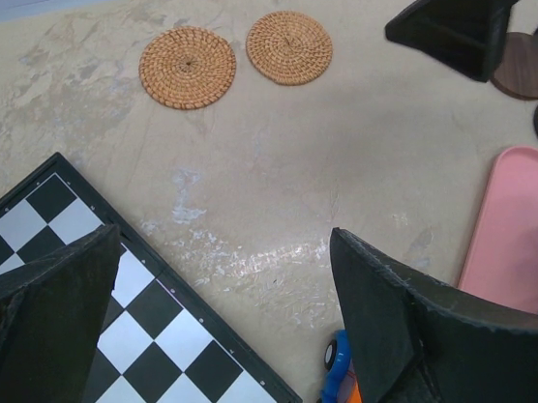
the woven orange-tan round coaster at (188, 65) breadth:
11 cm
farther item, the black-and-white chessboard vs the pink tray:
the pink tray
